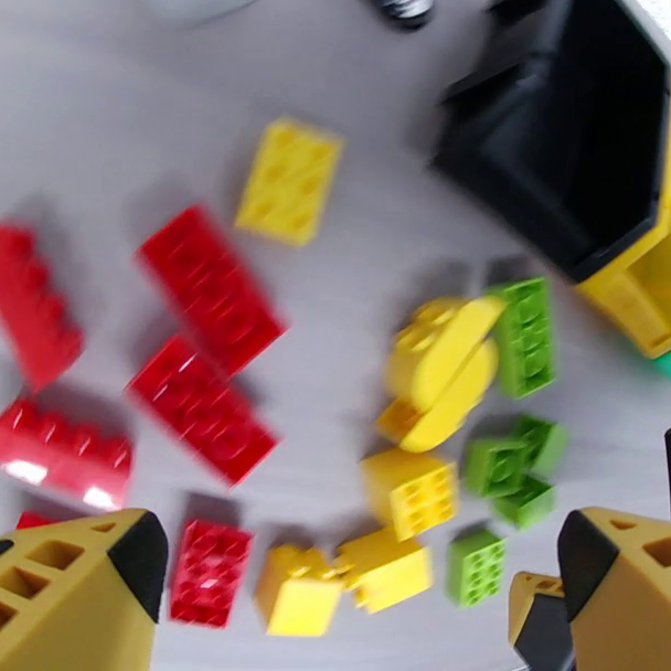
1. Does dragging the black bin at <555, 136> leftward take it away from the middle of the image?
no
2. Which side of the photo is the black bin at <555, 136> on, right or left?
right
